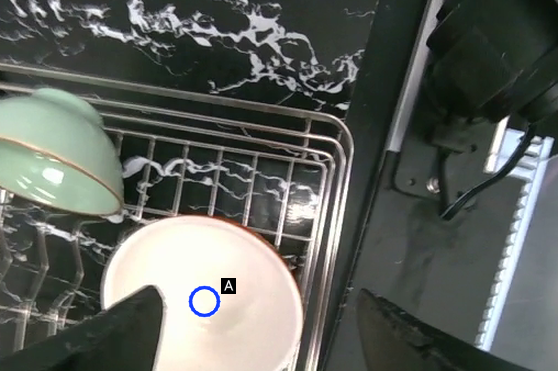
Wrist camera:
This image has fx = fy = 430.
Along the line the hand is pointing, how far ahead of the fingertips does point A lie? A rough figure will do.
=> 7 cm.
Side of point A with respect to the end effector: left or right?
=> Left.
